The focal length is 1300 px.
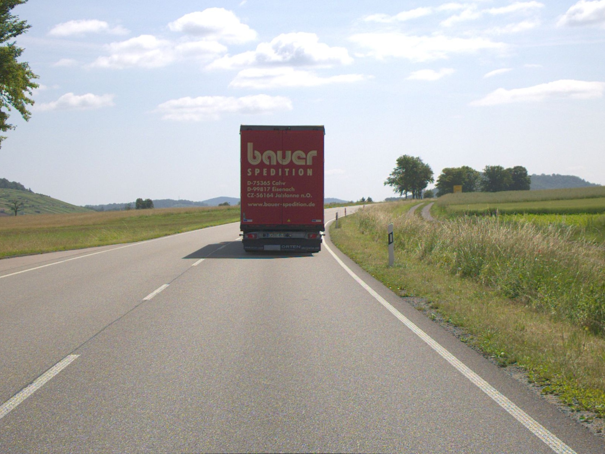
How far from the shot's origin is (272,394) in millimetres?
10638

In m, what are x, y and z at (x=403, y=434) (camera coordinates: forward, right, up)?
(8.80, 0.68, -1.40)

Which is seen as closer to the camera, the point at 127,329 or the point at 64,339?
the point at 64,339

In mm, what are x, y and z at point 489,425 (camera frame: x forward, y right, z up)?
(9176, 1317, -1391)

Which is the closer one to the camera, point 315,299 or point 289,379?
point 289,379

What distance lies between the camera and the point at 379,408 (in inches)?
392

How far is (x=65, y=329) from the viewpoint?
15813mm

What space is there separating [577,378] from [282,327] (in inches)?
216

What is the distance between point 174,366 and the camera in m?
12.3

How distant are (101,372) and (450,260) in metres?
21.5

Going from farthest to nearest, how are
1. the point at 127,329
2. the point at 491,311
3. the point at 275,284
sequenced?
the point at 275,284 > the point at 491,311 > the point at 127,329

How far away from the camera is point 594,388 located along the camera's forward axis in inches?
432

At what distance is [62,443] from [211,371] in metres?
3.81

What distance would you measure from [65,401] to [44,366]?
85.2 inches

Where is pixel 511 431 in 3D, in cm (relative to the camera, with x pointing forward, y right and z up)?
(891, 143, -139)

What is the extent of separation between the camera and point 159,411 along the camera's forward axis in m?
9.58

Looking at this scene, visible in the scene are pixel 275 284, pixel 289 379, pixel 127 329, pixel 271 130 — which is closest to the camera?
pixel 289 379

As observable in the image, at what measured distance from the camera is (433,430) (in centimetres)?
894

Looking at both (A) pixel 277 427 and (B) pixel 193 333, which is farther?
(B) pixel 193 333

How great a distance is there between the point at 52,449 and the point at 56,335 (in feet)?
23.6

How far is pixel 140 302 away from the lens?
20223 millimetres

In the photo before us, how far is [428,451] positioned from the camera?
26.9 feet

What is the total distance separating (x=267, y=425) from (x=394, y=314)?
9.47 metres
